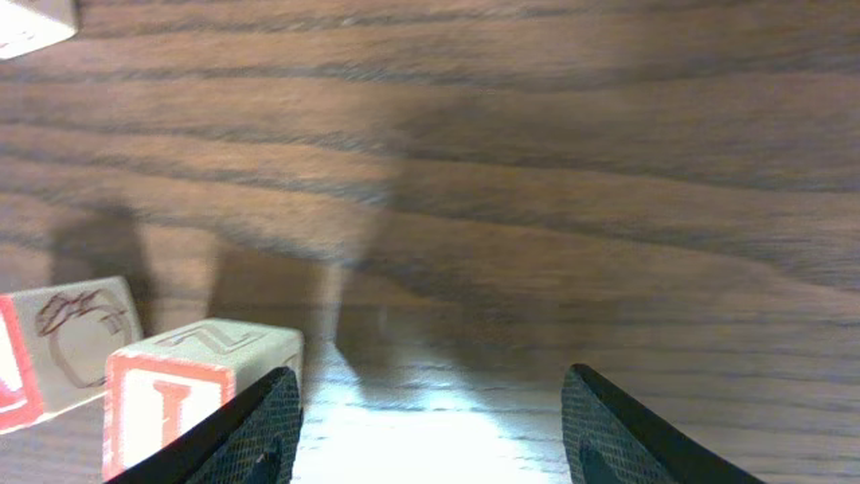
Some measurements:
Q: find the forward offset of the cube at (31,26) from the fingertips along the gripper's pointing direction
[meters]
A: 0.058
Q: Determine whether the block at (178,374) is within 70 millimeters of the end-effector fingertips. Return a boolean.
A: true
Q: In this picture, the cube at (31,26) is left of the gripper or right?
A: left
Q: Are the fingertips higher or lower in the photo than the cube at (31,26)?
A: lower
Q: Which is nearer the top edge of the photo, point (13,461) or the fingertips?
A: the fingertips
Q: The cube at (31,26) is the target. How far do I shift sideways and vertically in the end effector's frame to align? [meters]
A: left: 0.107 / up: 0.075
